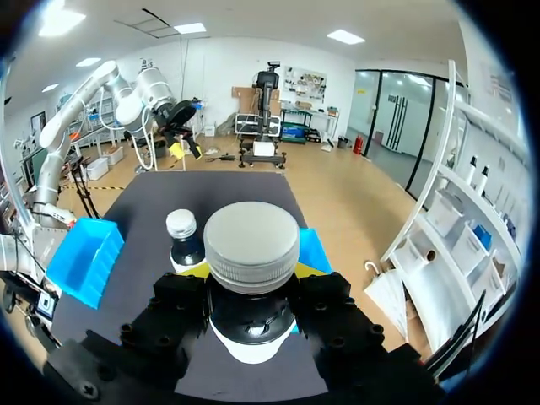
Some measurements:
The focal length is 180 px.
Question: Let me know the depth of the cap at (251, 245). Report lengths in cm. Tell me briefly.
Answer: Roughly 7 cm.

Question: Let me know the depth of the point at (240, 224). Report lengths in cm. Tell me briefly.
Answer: Roughly 8 cm.

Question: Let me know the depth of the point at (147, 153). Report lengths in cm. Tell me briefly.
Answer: Roughly 244 cm.

